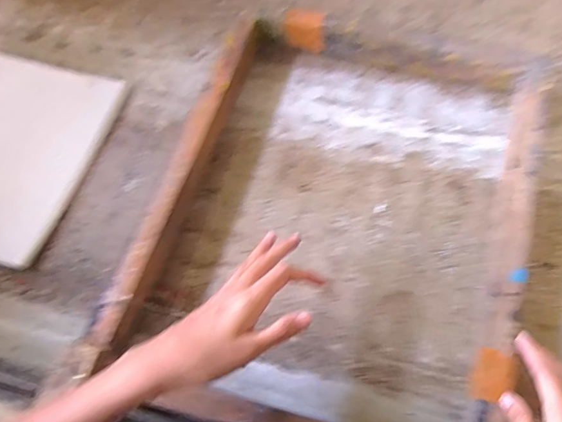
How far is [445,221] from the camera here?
480mm

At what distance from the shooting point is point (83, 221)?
54.4cm

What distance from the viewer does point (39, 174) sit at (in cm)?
57.7

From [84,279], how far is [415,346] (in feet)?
1.24

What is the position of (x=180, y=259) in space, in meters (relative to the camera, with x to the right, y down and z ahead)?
(-0.108, 0.056, 0.491)

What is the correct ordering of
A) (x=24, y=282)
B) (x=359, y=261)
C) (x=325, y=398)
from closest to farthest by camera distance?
1. (x=325, y=398)
2. (x=359, y=261)
3. (x=24, y=282)

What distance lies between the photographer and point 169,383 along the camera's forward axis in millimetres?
295

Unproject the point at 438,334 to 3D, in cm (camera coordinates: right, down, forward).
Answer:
(16.9, 13.2, 42.4)

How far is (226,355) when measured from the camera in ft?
0.99

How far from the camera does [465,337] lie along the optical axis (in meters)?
0.42

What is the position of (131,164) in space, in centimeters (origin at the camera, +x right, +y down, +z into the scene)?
(-18.1, -5.4, 57.5)

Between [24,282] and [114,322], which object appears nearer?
[114,322]

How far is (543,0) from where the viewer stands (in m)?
0.62

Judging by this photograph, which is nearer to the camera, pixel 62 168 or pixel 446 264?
pixel 446 264

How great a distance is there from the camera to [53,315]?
49.8cm

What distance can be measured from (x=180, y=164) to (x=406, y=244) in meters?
0.27

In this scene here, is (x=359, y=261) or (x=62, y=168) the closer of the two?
(x=359, y=261)

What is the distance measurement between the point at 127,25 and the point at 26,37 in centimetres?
14.3

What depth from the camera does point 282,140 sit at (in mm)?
559

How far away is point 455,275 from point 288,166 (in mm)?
241

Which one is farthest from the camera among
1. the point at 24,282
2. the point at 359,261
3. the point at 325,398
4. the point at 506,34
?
the point at 506,34

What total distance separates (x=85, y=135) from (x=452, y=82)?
1.568 ft

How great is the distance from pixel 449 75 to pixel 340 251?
0.915ft
